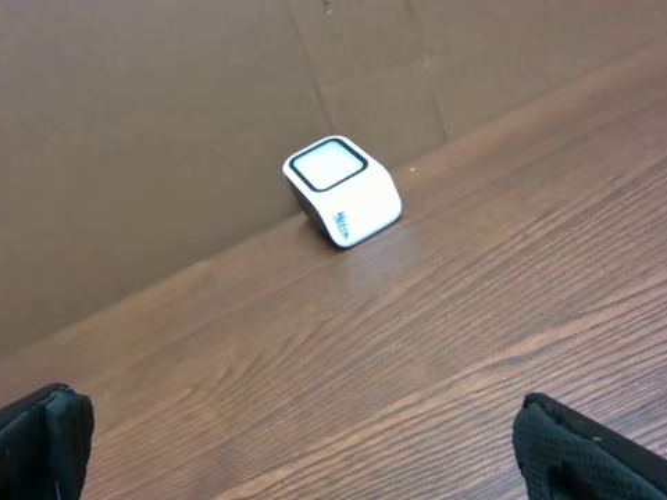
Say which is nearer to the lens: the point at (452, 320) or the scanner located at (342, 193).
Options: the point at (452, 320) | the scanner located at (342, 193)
the point at (452, 320)

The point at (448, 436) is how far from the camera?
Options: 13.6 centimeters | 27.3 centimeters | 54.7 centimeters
27.3 centimeters

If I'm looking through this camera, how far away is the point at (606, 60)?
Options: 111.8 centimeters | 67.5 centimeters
67.5 centimeters

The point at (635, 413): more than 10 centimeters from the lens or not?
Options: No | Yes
Yes

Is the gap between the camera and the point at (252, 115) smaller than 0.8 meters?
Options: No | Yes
Yes

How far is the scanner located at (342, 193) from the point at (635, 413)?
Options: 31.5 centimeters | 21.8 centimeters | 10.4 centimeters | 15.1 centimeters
31.5 centimeters

